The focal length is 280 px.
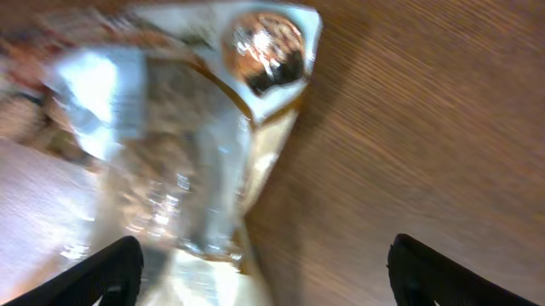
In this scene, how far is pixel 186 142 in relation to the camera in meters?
0.129

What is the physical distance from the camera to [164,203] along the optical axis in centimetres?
12.7

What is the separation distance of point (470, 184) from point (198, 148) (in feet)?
0.457

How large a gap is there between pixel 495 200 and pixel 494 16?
9.4 cm

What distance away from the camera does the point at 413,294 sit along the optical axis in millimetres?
83

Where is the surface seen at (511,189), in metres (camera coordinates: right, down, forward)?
(0.122, 0.018, 0.141)

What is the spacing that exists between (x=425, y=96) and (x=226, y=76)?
0.335 ft

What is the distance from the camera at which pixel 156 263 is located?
0.126m

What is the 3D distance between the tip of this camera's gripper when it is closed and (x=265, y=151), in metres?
0.053

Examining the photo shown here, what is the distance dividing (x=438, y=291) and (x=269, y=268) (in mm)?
97

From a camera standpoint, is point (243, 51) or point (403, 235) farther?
point (243, 51)

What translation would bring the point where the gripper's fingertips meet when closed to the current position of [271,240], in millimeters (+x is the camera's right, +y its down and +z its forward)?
(0, 14, 56)

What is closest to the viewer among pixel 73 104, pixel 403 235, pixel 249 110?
pixel 403 235

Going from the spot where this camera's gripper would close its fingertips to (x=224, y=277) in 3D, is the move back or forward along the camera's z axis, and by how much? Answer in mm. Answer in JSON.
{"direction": "forward", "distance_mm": 30}

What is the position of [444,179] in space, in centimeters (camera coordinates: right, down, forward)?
(8.9, 1.4, 14.3)

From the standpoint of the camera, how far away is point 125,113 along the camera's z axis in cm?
10.9

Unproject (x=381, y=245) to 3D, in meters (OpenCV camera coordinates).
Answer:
(0.058, 0.049, 0.147)

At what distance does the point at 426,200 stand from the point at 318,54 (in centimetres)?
9.5

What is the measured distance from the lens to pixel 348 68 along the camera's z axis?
14.6 centimetres

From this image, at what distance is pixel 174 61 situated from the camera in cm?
11.5

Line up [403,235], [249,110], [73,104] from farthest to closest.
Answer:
[249,110] → [73,104] → [403,235]

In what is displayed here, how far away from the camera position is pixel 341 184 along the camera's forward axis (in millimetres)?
147

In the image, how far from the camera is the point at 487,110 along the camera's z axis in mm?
141

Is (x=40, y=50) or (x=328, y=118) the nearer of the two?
(x=40, y=50)

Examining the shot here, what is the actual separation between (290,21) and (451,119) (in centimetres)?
9.6

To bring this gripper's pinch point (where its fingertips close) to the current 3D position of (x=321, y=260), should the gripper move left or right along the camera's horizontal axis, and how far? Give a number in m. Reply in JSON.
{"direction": "right", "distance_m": 0.027}

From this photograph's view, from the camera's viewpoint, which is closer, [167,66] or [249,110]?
[167,66]
